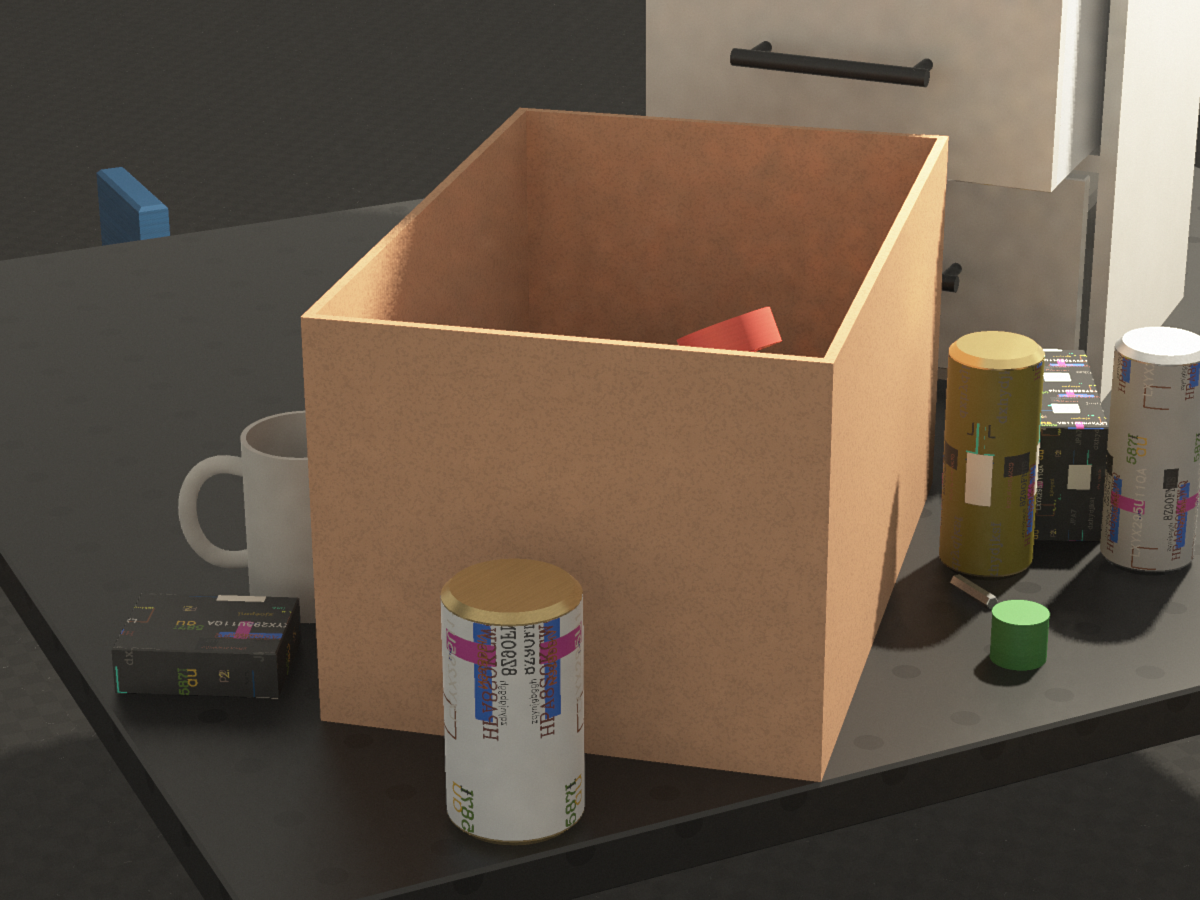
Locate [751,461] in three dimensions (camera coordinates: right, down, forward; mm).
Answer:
(71, 5, 1296)

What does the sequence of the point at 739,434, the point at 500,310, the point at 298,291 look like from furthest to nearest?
the point at 298,291
the point at 500,310
the point at 739,434

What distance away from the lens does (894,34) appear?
1.68 meters

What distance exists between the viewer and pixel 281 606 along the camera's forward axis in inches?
58.07

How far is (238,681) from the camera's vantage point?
143.2cm

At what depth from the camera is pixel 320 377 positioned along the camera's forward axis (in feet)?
4.39

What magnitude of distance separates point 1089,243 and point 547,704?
67.3 cm

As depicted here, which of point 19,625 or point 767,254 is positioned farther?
point 19,625

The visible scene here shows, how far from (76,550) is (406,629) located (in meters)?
0.31

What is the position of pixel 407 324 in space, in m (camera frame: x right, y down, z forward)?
(-0.092, -0.060, 1.317)

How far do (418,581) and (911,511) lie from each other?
360 millimetres

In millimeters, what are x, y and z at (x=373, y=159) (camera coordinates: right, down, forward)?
(-362, -464, 4397)

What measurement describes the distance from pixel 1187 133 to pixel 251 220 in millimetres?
2380

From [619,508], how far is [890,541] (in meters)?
0.25

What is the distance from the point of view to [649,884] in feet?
7.85

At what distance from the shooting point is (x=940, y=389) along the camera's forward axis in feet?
6.02

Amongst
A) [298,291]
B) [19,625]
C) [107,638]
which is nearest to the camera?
[107,638]

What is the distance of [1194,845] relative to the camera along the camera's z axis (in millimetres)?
2448

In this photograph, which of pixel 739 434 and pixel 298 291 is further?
pixel 298 291

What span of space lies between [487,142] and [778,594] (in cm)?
40.3

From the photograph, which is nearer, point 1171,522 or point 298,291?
point 1171,522

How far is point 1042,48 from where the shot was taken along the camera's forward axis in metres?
1.64

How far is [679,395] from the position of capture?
129.2 centimetres
